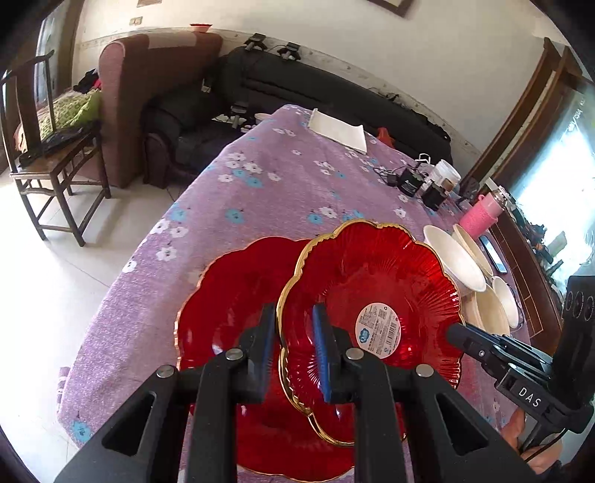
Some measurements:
How far does the camera sit from the worktop seen at (259, 193)?
0.298 m
How far does the camera sit from pixel (326, 109)?
1.272 m
How far does the camera sit from the barcode seen at (391, 333)?
0.164 m
How far does the camera sit from pixel (381, 89)?
1.311 m
How far does the camera sit from pixel (172, 379)?
0.061 m
